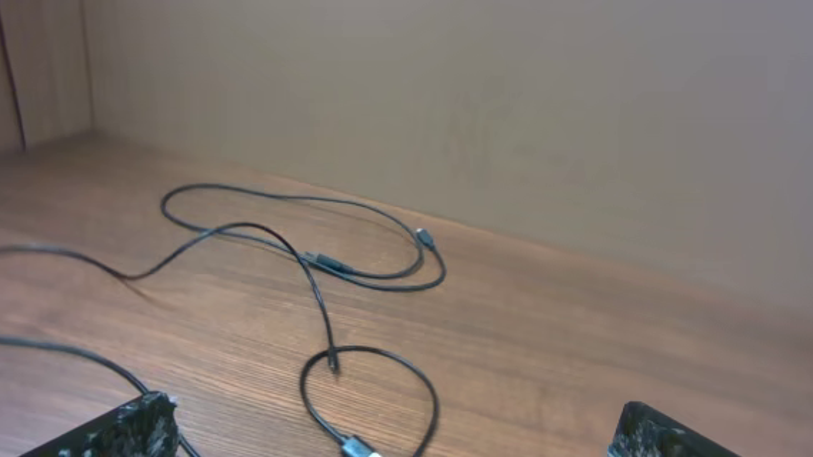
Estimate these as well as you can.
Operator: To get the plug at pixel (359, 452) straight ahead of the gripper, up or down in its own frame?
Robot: down
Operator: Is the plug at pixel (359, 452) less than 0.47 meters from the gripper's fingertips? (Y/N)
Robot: Y
